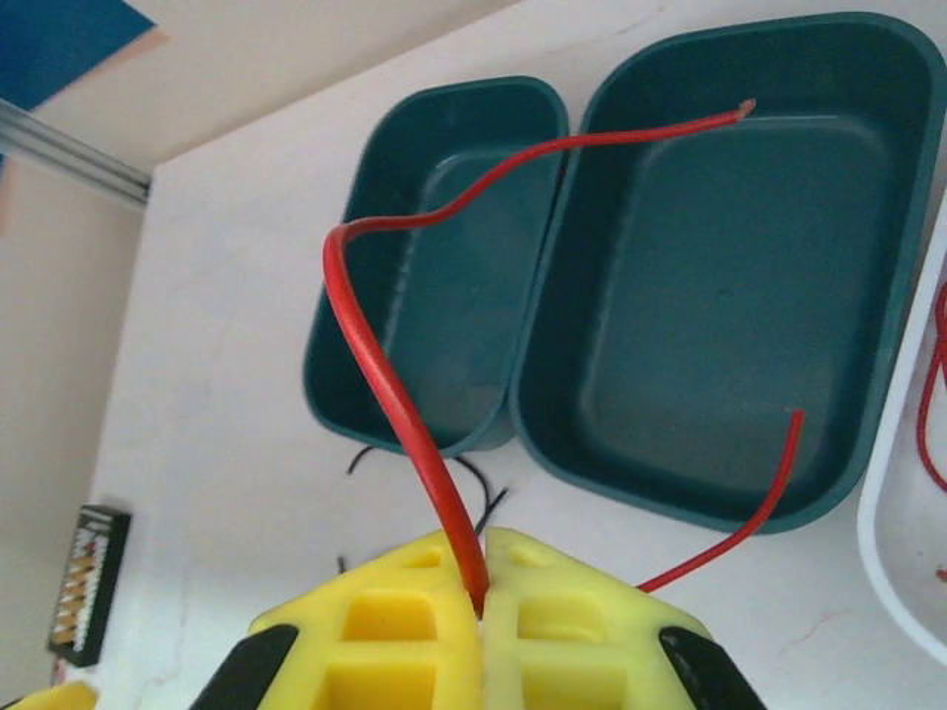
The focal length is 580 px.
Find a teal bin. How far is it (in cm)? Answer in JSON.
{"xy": [725, 277], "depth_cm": 32.6}
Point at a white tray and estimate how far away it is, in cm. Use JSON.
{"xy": [903, 509], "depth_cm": 26.0}
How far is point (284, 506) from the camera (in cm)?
47.2
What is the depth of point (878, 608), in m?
0.26
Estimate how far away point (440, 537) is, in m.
0.09
